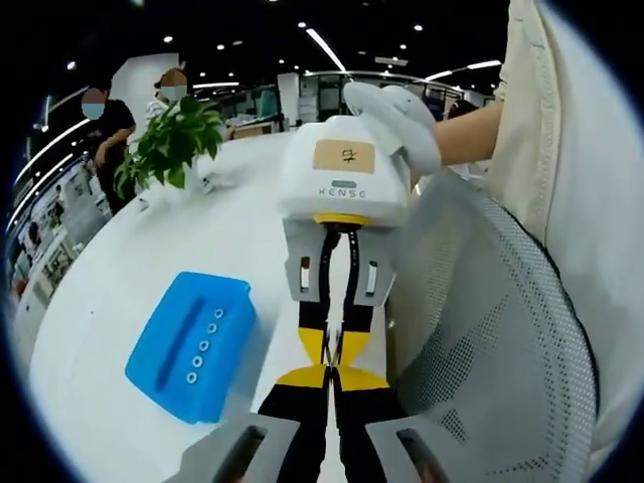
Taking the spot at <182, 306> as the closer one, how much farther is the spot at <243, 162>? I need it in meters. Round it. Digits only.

0.55

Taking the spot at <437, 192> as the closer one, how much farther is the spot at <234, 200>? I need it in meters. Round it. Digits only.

0.24

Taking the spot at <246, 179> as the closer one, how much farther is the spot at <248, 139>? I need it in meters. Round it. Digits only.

0.67

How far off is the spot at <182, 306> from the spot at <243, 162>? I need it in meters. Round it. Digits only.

0.75

